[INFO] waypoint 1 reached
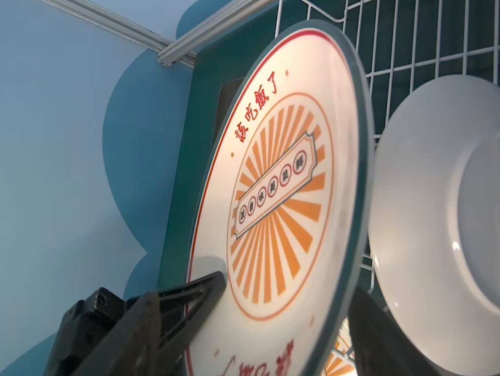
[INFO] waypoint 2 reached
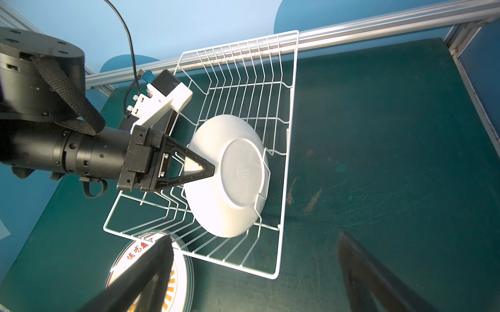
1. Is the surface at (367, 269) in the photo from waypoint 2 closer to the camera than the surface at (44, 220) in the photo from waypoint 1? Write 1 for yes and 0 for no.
1
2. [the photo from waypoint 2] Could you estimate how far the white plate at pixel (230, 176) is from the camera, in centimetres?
28.1 centimetres
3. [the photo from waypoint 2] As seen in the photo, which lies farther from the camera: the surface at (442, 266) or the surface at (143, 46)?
The surface at (143, 46)
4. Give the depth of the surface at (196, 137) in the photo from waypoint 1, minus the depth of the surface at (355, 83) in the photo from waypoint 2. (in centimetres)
31.9 centimetres
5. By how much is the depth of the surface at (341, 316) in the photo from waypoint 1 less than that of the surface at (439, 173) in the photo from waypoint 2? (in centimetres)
21.2 centimetres
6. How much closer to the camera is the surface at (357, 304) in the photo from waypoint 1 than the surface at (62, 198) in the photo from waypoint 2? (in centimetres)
48.1 centimetres
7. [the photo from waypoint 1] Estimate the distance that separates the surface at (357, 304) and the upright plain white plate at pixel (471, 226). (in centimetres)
13.9 centimetres
